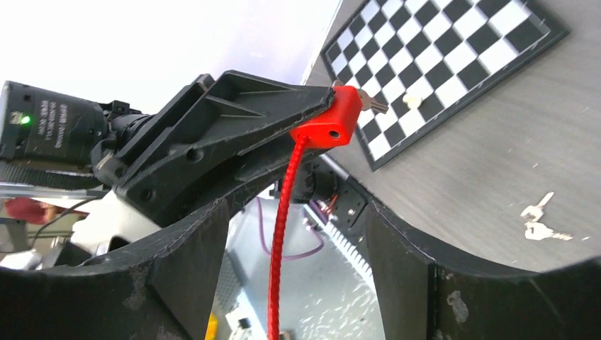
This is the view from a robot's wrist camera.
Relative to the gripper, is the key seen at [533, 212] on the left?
nope
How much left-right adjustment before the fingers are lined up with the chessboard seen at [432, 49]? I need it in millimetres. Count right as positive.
+207
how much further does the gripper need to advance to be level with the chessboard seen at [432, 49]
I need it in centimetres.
37.0
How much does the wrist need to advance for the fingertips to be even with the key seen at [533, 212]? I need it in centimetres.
11.7
